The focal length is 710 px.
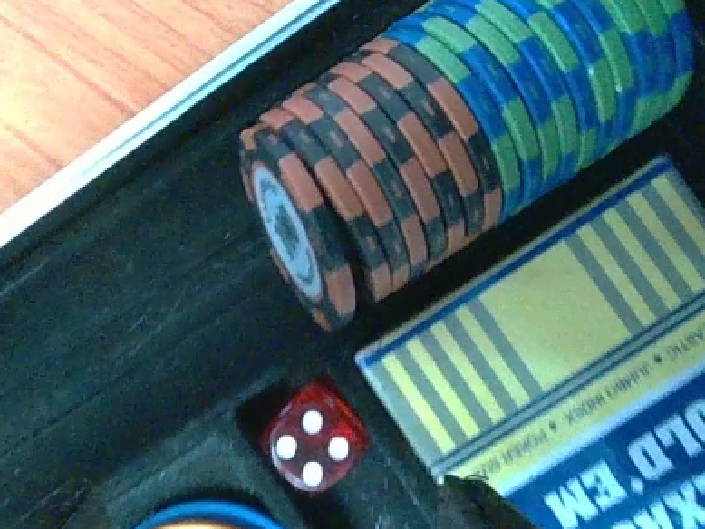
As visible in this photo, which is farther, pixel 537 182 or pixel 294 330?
pixel 294 330

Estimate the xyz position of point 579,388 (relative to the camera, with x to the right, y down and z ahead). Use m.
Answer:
(0.039, 0.022, 0.128)

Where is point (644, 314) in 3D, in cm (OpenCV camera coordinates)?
(5.0, 0.9, 12.9)

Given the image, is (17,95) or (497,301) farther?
(17,95)

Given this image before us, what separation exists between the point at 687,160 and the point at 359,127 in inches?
2.35

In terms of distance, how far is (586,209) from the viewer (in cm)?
13.1

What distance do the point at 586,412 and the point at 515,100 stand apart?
5.5cm

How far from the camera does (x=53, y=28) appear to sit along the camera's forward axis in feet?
0.509

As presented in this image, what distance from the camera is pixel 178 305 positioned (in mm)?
148

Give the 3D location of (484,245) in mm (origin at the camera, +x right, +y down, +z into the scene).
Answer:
(23, -3, 130)

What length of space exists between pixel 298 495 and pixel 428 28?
3.63 inches

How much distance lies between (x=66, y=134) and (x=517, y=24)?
3.92 inches

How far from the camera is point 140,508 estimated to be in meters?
0.147

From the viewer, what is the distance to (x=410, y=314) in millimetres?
132

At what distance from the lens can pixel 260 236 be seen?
0.148 m

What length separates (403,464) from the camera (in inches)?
5.57

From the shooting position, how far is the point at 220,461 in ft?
0.470

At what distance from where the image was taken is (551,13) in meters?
0.113

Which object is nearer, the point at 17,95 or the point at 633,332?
the point at 633,332

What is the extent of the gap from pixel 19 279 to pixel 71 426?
0.035 m

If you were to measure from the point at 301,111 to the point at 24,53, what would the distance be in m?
0.081
